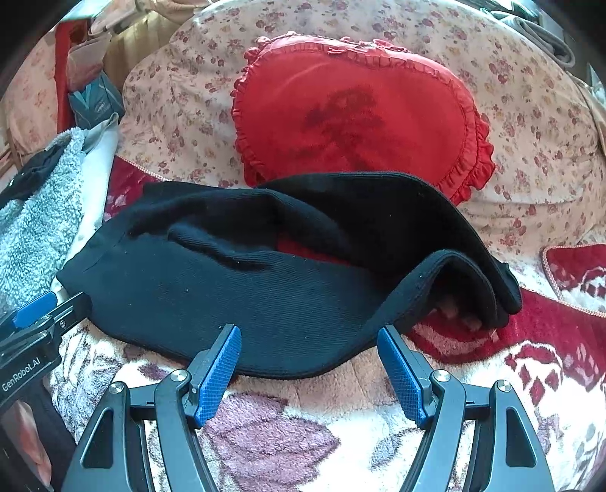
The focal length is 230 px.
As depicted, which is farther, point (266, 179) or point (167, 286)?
point (266, 179)

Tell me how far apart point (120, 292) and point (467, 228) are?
31.8 cm

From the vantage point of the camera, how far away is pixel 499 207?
31.6cm

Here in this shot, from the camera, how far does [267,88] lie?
25.8 centimetres

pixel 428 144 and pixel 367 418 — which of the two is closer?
pixel 367 418

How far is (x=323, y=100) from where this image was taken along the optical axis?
248mm

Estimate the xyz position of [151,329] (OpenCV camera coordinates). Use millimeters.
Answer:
(-131, 52, 165)

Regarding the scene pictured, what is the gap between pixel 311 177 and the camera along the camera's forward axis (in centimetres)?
22.3

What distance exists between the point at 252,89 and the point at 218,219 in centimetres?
21.6

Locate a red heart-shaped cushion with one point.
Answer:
(356, 113)

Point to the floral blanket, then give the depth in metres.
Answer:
[303, 427], 0.133 metres

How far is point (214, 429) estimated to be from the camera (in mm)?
128

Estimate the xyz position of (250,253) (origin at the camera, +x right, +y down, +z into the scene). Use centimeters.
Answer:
(-5.1, -1.4, 21.8)

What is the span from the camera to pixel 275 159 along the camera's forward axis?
12.44 inches

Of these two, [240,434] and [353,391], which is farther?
[353,391]

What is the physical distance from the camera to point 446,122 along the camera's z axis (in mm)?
228

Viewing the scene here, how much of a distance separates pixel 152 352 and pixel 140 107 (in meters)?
0.733

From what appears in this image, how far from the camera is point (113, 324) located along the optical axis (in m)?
0.161

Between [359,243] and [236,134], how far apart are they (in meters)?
0.358
